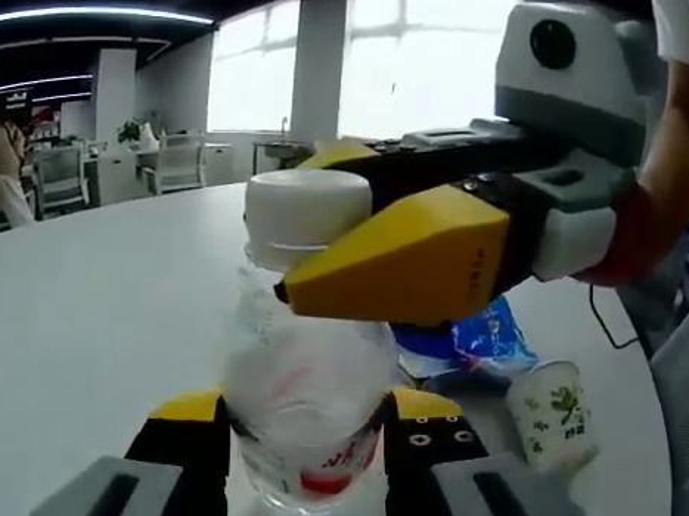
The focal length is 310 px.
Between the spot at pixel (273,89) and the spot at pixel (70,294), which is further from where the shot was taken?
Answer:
spot at pixel (273,89)
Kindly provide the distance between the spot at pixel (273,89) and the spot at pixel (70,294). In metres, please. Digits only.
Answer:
3.609
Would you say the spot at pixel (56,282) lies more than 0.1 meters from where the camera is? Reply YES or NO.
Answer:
YES
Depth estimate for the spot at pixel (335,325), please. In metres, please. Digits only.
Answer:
0.081
